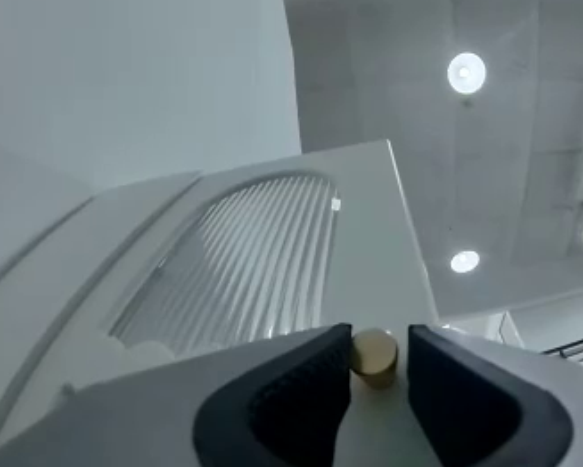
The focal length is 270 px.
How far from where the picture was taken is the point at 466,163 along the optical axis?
13.035ft

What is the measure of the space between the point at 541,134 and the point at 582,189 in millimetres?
1537

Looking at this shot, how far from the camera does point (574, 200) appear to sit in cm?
352.0

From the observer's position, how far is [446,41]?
2975mm

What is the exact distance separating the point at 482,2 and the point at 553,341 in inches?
250.58

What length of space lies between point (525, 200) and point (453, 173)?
170.2cm

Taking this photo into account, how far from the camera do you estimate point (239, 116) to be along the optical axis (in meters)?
1.08

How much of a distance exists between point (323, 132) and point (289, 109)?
3.04 metres

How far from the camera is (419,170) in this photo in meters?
4.34

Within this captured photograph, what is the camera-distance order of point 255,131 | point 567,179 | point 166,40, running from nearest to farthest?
1. point 166,40
2. point 255,131
3. point 567,179

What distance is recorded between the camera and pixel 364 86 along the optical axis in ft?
12.56

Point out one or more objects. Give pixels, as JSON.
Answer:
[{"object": "ribbed glass panel", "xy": [243, 262]}, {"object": "small round brass-coloured knob", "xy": [371, 357]}]

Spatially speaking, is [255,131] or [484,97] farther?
[484,97]

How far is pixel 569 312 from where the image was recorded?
3.73 m

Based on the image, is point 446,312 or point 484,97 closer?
point 484,97

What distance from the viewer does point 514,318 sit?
4.40 meters

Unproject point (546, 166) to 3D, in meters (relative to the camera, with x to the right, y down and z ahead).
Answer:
(4.657, -1.162, 3.437)

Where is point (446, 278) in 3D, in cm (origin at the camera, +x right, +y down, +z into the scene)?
(336.0, 111.3, 532.4)
